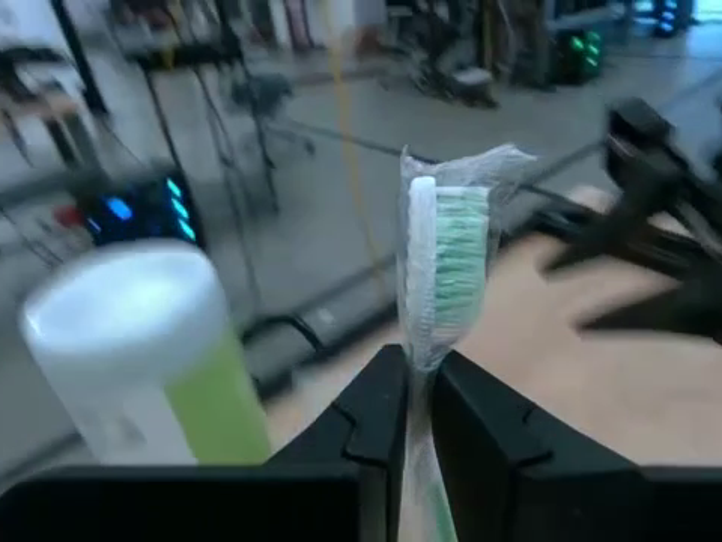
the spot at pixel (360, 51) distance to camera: 230.0 inches
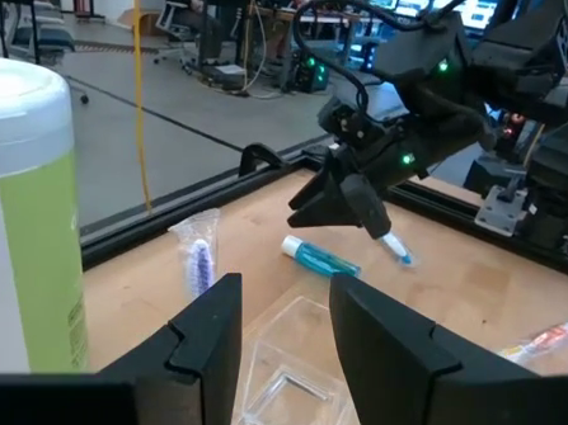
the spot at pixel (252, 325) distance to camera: 14.7 inches
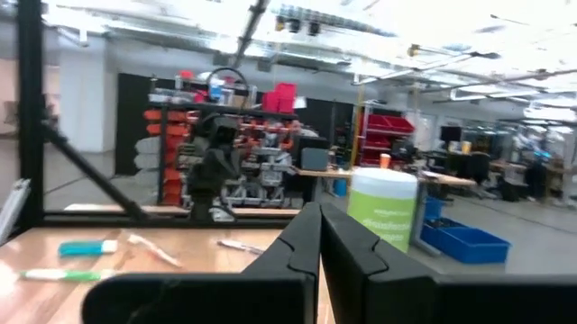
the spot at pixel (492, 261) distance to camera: 108.9 inches
